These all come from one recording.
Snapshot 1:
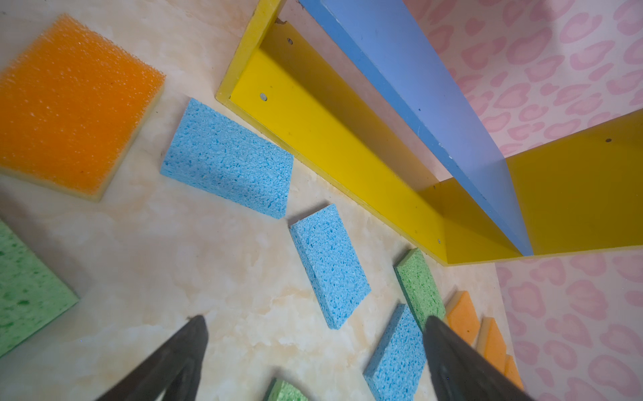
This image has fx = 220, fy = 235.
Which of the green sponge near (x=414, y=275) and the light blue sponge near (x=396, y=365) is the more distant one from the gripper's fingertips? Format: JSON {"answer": "green sponge"}
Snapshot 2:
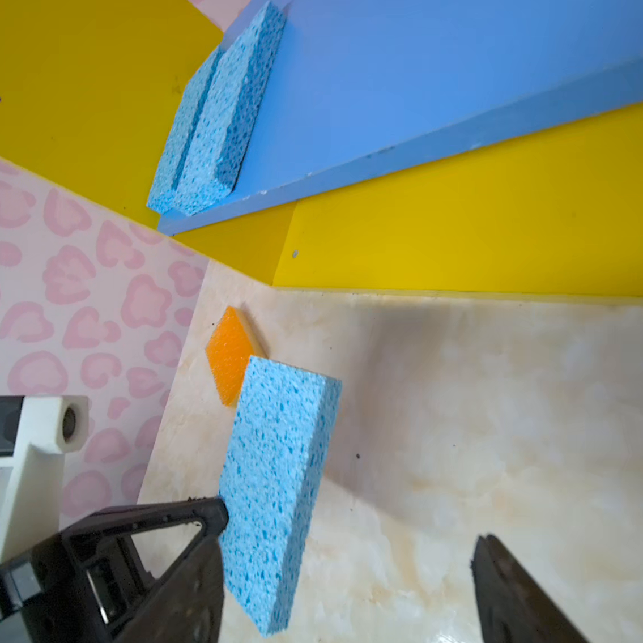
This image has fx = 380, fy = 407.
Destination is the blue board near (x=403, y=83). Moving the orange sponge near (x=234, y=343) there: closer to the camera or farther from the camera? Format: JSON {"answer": "closer"}
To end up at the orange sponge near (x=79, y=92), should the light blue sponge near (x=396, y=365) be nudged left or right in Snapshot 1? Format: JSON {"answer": "left"}
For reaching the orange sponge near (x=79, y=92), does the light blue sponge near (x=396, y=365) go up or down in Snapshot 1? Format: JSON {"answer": "up"}
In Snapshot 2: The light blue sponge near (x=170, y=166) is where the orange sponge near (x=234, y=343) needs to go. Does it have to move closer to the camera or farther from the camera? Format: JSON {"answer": "closer"}
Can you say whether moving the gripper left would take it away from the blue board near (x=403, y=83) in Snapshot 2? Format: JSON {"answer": true}
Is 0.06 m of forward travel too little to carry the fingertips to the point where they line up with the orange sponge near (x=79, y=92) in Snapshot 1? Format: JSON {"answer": true}
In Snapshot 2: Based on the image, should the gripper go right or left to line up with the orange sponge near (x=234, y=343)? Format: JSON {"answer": "left"}
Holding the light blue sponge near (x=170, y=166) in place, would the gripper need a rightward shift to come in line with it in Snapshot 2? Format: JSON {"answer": false}
